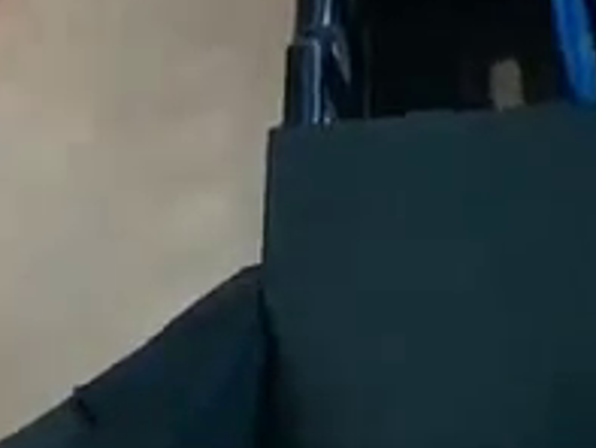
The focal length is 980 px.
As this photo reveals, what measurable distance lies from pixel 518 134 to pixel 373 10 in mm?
37

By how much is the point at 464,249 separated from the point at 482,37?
1.53 inches

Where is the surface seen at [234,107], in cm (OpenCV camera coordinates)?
(-0.9, -1.8, 15.7)

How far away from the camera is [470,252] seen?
0.294 ft

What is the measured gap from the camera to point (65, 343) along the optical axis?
149 millimetres

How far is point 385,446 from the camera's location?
8.6 cm

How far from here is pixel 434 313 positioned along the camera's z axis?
8.9cm

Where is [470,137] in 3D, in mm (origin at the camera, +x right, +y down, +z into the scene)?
(17, -8, 93)

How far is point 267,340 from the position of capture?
9.2 centimetres

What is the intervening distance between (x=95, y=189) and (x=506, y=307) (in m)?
0.087

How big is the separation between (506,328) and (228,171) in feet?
0.246

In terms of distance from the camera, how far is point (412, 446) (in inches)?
3.36

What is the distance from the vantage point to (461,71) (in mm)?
118

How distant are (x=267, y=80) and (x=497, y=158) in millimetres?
72

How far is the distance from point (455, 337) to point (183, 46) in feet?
0.302

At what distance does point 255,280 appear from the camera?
0.099 metres

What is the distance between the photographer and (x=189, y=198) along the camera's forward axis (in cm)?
15.3

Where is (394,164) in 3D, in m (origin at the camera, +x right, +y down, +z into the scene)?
(0.010, -0.006, 0.095)
